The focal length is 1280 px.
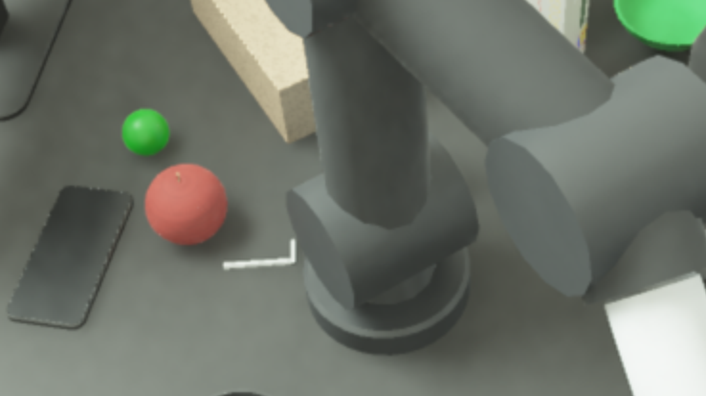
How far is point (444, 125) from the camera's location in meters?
1.210

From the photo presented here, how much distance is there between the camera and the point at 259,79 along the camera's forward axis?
1.200 meters

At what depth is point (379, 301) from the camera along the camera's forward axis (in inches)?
41.18

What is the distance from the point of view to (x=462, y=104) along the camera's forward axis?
761 mm

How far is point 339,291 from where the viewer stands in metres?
1.011

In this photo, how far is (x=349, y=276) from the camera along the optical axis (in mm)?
963

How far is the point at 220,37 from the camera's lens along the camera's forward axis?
1269mm

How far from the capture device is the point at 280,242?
114.0 cm

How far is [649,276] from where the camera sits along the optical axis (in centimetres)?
72.7
